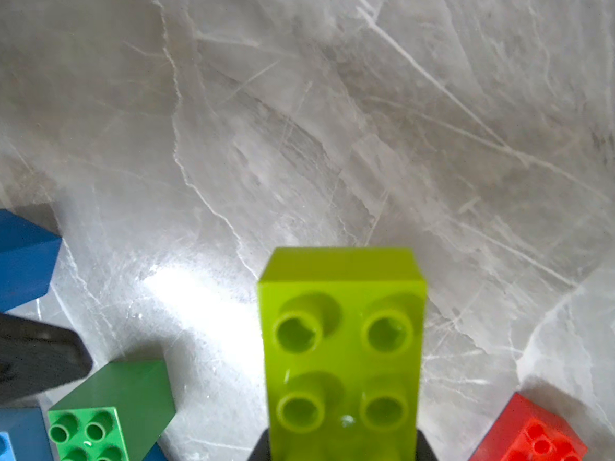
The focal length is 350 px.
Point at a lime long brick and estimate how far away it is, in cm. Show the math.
Position in the image: (340, 298)
Edge pixels: (268, 399), (416, 399)
Size in pixels = 416 - 268 = 148 px
Real size ~ 3.0 cm
Distance = focal length * real size / size in pixels = 350 * 3.0 / 148 = 7.1 cm
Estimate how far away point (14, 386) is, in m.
0.086
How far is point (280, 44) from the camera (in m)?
0.153
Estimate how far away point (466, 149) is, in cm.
15.9
